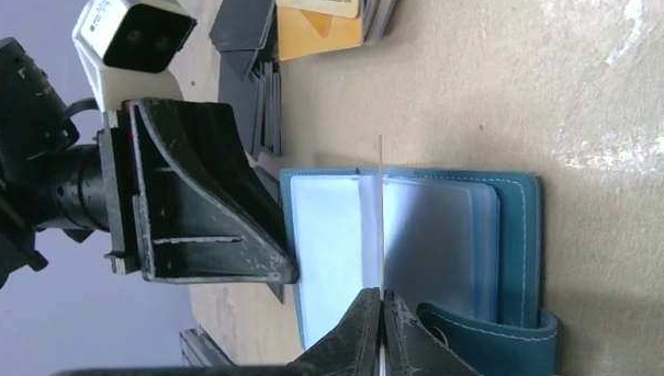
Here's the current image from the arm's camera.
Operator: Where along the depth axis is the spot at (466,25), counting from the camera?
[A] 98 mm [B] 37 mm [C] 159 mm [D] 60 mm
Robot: C
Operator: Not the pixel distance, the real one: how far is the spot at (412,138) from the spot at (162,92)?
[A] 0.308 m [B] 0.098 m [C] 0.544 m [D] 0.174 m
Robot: D
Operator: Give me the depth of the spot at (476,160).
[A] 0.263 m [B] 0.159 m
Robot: B
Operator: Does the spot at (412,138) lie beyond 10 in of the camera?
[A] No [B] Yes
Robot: A
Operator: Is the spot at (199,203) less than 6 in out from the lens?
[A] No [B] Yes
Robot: A
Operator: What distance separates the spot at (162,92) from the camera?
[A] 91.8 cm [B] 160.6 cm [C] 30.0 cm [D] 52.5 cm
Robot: C
